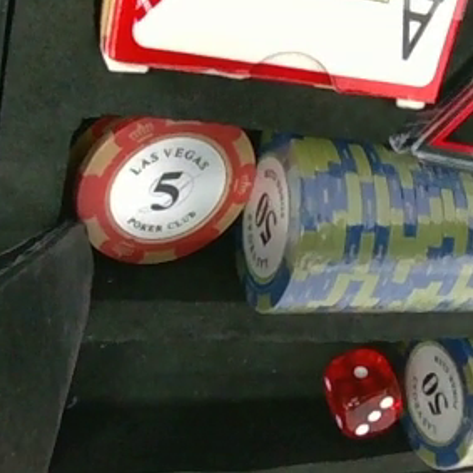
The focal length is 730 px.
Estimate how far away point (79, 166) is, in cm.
13.9
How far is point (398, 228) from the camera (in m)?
0.146
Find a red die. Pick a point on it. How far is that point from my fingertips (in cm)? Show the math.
Where the fingertips would meet: pixel (294, 229), depth ≈ 15.0 cm
Red die: pixel (361, 386), depth ≈ 20.2 cm
Forward = object depth − fingertip depth = 20.2 − 15.0 = 5.2 cm
Right of the fingertips ≈ 1.8 cm
Down from the fingertips ≈ 5.0 cm
Distance = √(forward² + right² + down²) = √(5.2² + 1.8² + 5.0²) = 7.4 cm
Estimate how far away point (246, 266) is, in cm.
15.9
